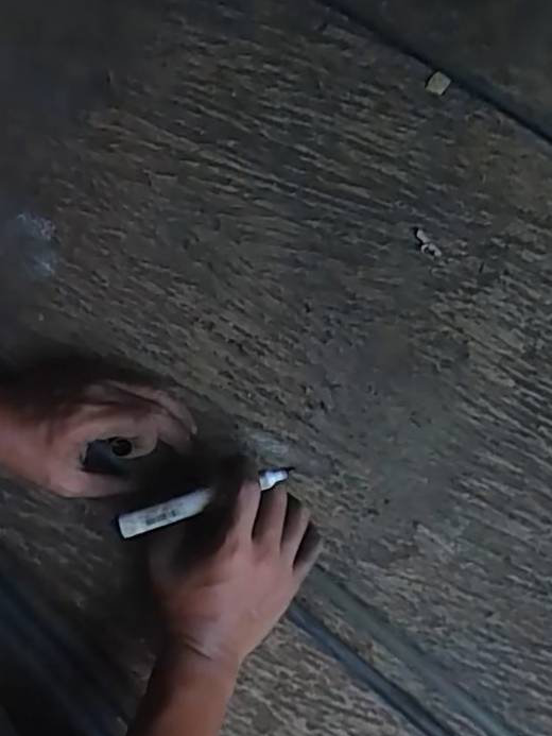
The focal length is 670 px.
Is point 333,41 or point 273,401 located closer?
point 273,401

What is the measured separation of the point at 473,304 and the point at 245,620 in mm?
295

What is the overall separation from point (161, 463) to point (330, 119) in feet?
1.059

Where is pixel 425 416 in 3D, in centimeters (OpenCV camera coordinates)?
(11.3, 3.7, 51.6)

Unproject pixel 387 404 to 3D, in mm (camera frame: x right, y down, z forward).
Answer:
(85, 27, 519)

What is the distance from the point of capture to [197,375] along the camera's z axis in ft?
1.696

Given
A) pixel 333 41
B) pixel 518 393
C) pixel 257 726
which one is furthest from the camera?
pixel 333 41

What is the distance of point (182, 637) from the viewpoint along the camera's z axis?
1.399 ft

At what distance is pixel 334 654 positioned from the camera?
0.477m

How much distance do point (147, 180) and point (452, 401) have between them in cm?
30.8

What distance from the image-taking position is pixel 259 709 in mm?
468

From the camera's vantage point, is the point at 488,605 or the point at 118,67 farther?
the point at 118,67

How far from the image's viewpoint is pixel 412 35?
57.5 centimetres

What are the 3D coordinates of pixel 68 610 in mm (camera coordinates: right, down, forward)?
(-150, 174, 479)

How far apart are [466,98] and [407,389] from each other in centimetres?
26.0

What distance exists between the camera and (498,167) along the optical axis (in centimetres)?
55.8

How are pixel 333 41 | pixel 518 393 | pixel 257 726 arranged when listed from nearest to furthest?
pixel 257 726
pixel 518 393
pixel 333 41

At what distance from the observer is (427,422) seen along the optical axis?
51.5 centimetres

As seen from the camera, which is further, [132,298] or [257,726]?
[132,298]

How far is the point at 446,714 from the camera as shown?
47.2 centimetres

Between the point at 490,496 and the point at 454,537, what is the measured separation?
41 mm

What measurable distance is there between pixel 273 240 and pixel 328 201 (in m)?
0.057

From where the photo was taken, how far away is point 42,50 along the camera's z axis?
22.54 inches
